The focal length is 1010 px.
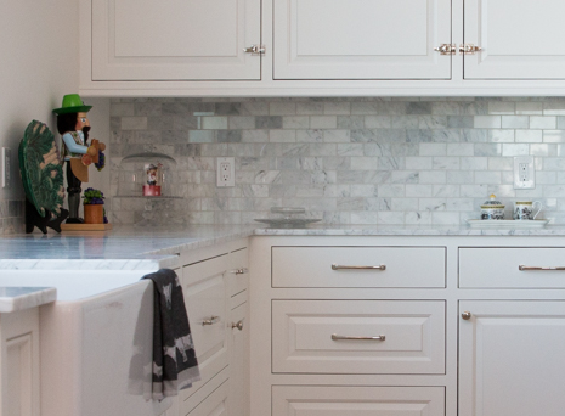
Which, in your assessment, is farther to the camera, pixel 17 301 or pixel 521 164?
pixel 521 164

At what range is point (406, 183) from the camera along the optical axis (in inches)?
156

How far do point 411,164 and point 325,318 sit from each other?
2.75 feet

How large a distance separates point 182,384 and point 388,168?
221 centimetres

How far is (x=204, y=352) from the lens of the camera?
276cm

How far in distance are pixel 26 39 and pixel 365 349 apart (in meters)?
1.50

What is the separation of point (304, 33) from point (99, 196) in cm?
94

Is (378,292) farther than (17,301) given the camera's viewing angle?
Yes

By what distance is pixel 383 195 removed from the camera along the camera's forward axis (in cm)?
397

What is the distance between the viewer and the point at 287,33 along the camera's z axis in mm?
3641

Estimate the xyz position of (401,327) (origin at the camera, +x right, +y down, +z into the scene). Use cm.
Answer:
(41, 41, 342)

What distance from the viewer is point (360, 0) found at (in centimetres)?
362

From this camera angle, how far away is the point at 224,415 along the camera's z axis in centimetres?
303

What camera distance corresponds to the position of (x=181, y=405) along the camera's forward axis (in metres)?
2.53

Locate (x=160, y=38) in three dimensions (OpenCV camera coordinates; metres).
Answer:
(-0.44, -0.61, 3.68)

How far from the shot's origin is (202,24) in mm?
3666

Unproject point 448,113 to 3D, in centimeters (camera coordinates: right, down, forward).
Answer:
(66, -37, 396)

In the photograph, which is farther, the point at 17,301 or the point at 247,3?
the point at 247,3

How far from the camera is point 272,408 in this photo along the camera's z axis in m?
3.45

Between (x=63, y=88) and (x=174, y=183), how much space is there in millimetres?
692

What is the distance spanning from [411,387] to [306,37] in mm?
1294
